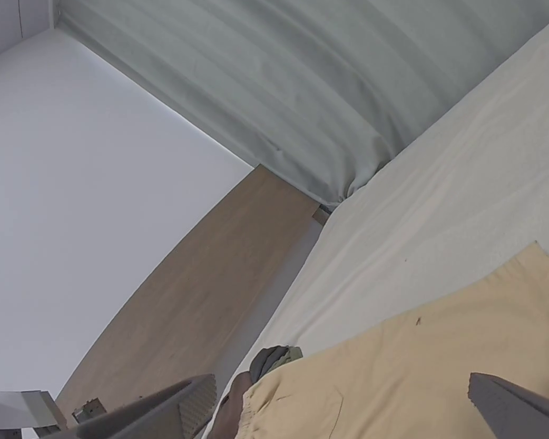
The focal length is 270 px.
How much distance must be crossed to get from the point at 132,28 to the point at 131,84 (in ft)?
1.181

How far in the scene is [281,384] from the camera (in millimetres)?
369

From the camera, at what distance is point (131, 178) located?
1.276 m

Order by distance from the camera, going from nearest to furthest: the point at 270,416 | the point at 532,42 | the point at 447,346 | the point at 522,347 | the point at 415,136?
1. the point at 522,347
2. the point at 447,346
3. the point at 270,416
4. the point at 532,42
5. the point at 415,136

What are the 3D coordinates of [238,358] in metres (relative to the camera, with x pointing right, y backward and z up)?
(-0.151, -0.970, -0.517)

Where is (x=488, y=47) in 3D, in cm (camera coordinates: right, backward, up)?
(63.6, -61.2, 57.2)

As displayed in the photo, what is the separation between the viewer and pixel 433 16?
653 millimetres

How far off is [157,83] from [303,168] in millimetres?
941

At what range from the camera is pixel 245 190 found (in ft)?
4.509

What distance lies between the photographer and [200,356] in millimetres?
937

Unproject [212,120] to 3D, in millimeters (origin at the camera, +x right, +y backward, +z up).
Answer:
(-334, -1420, 512)

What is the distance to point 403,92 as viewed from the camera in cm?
88.2

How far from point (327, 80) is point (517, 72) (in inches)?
27.09

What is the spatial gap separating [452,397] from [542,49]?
75.6 centimetres

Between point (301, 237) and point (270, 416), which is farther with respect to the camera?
point (301, 237)

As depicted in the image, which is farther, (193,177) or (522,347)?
(193,177)

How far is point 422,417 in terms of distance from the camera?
172 mm

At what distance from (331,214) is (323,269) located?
0.625 meters

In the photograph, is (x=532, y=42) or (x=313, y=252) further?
(x=313, y=252)

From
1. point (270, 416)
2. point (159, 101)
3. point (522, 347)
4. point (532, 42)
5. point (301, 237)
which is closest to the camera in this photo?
point (522, 347)

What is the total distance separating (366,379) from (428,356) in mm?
80

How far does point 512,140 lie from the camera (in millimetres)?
308

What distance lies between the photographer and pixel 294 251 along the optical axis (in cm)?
127.8
